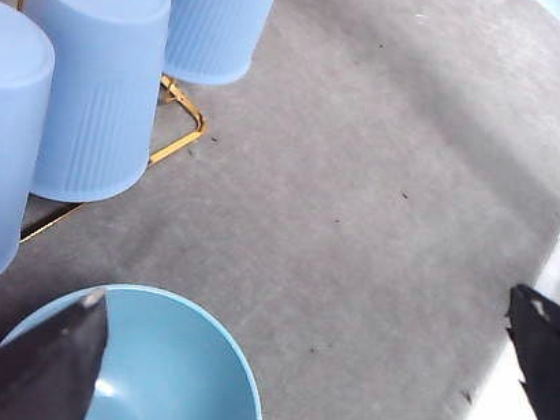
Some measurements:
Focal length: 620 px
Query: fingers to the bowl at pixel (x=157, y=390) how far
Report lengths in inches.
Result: 8.8 in.
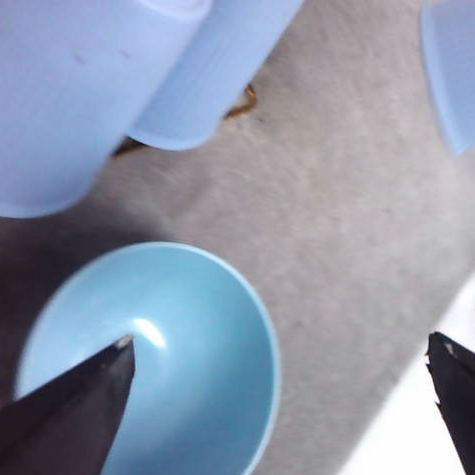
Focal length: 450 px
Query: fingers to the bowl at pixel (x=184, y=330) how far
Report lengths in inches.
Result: 5.6 in.
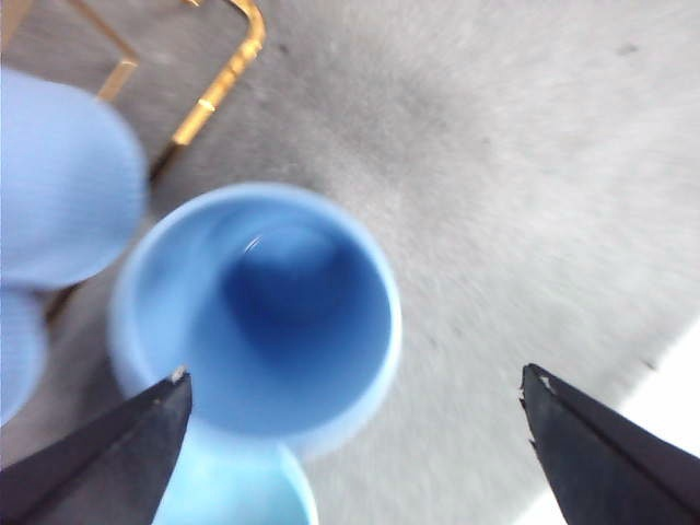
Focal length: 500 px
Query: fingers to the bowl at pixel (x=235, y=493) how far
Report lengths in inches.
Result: 7.0 in.
